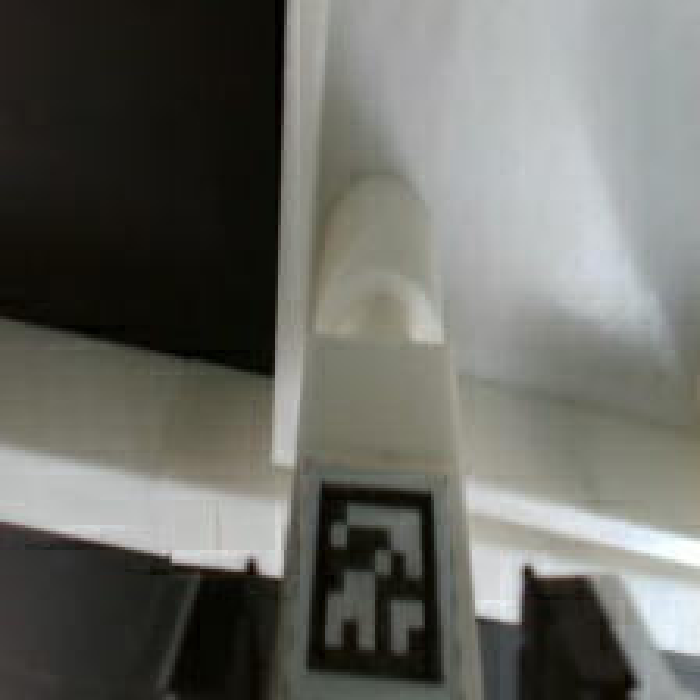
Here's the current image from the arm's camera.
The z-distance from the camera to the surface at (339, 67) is 12.4 centimetres.
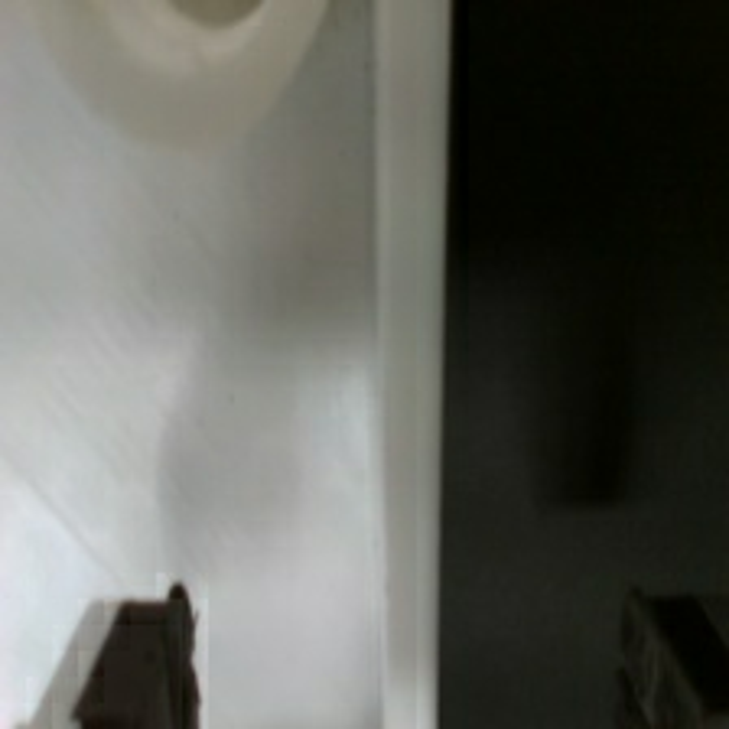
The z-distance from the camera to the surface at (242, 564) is 11.4 centimetres.
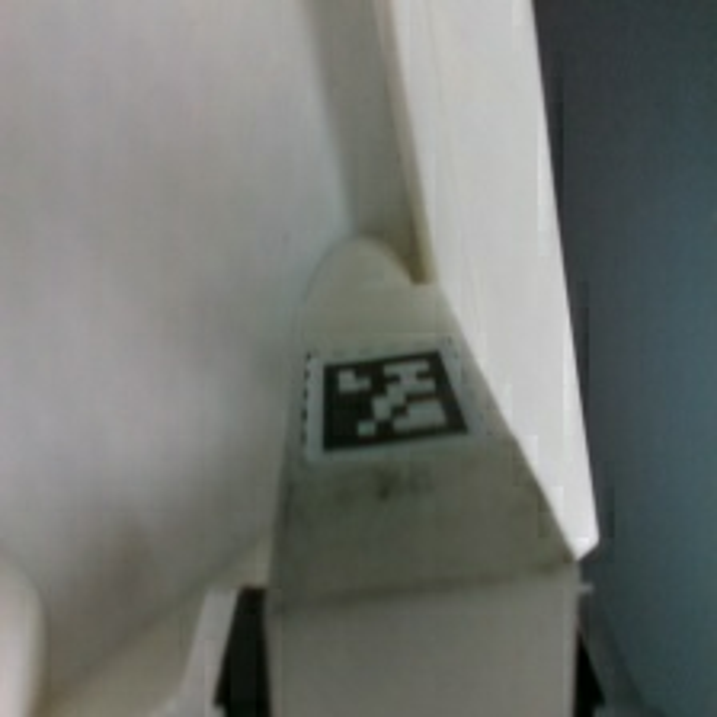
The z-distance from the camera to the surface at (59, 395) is 13.1 centimetres.
